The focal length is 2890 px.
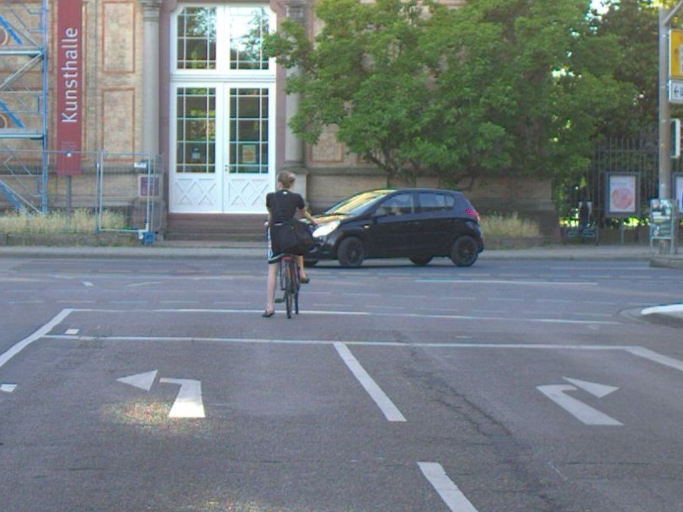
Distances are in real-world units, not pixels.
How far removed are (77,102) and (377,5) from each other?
8759mm

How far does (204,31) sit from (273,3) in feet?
6.07

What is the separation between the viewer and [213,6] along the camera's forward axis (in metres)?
72.1

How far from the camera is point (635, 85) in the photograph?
67237 mm

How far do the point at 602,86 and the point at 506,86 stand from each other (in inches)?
133

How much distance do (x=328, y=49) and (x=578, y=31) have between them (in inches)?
241

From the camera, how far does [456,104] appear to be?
218ft

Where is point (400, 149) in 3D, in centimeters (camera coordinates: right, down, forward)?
(145, -263, 7186)

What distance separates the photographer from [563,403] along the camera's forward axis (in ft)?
70.6

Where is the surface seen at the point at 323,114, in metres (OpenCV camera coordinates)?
(-0.42, -3.32, 68.32)

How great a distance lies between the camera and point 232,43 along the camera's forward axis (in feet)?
237

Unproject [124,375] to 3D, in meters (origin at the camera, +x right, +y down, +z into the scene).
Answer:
(-1.78, 0.97, 23.71)

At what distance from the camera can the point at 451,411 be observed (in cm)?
2062

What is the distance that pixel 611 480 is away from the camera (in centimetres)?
1580

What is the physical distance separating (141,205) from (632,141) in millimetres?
13359

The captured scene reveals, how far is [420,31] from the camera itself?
67.3 metres

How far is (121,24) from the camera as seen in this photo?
7161cm

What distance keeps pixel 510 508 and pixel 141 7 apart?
191 feet
